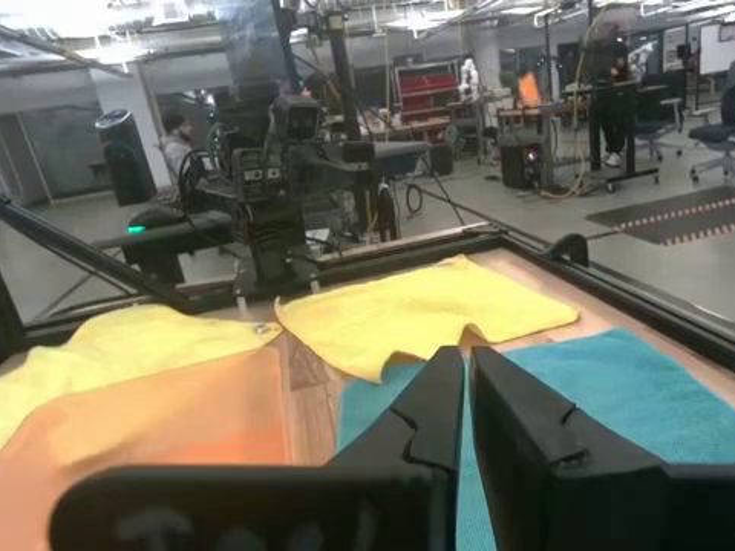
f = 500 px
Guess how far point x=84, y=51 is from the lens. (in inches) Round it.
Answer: 164 inches.
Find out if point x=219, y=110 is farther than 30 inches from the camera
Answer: No.
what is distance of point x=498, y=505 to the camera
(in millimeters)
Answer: 79 millimeters.
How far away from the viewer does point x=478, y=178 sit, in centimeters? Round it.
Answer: 531 centimeters.
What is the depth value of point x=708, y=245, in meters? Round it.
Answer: 2.94 meters.
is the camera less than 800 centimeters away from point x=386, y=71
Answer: Yes.
